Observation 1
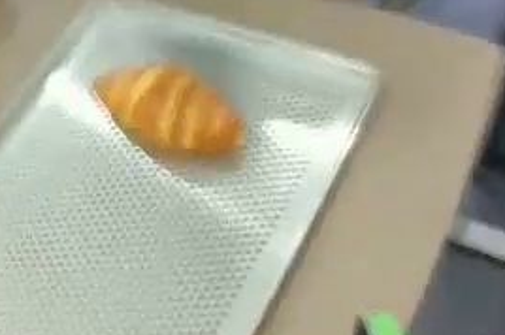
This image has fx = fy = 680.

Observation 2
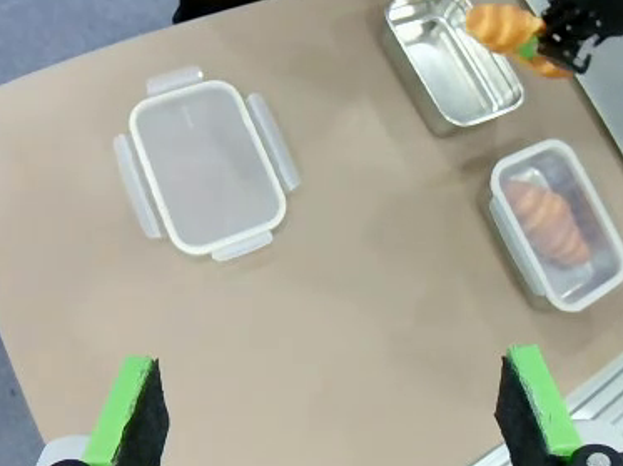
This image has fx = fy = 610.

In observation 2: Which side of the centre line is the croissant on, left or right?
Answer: Right
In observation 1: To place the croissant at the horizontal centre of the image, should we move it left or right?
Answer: Right
